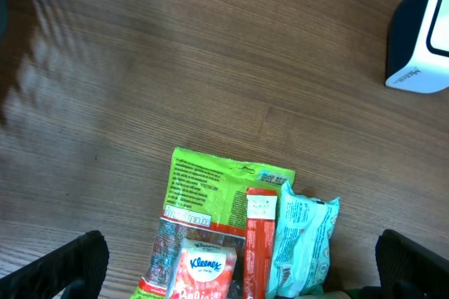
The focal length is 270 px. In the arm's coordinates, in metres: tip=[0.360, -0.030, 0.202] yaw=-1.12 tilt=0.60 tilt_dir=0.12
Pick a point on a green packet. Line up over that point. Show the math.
Green packet: pixel (203, 216)
Spot straight below the gripper: (202, 202)
Gap right in the picture ~ 0.001 m
Gap up in the picture ~ -0.015 m
Picture right, in the arm's axes = (cos(yaw), sin(yaw)) = (cos(-1.12), sin(-1.12)) = (0.436, -0.900)
Picture up, in the arm's axes = (-sin(yaw), cos(yaw)) = (0.900, 0.436)
Move = gap right * picture right + gap up * picture up = 0.001 * (0.436, -0.900) + (-0.015) * (0.900, 0.436) = (-0.013, -0.007) m
Target = tip + move = (0.360, -0.030) + (-0.013, -0.007) = (0.347, -0.037) m
Distance to move = sqrt((-0.013)**2 + (-0.007)**2) = 0.015 m
Lined up before moving (within 0.02 m)? 0.015 < 0.02, so yes
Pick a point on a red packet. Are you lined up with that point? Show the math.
Red packet: pixel (262, 198)
Spot straight below the gripper: (202, 202)
Gap right in the picture ~ 0.063 m
Gap up in the picture ~ 0.004 m
Picture right, in the arm's axes = (cos(yaw), sin(yaw)) = (cos(-1.12), sin(-1.12)) = (0.436, -0.900)
Picture up, in the arm's axes = (-sin(yaw), cos(yaw)) = (0.900, 0.436)
Move = gap right * picture right + gap up * picture up = 0.063 * (0.436, -0.900) + 0.004 * (0.900, 0.436) = (0.031, -0.055) m
Target = tip + move = (0.360, -0.030) + (0.031, -0.055) = (0.391, -0.085) m
Distance to move = sqrt(0.031**2 + (-0.055)**2) = 0.063 m
Lined up (within 0.02 m)? 0.063 >= 0.02, so no
